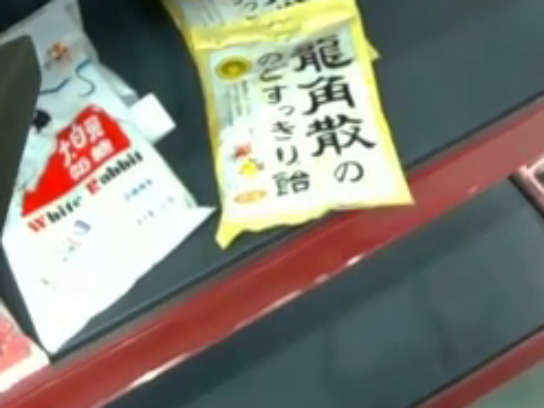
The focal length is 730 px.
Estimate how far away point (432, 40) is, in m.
0.576
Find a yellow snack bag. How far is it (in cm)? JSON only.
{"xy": [300, 133], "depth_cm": 50.7}
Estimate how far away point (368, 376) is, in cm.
80.3
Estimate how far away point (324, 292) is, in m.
0.859
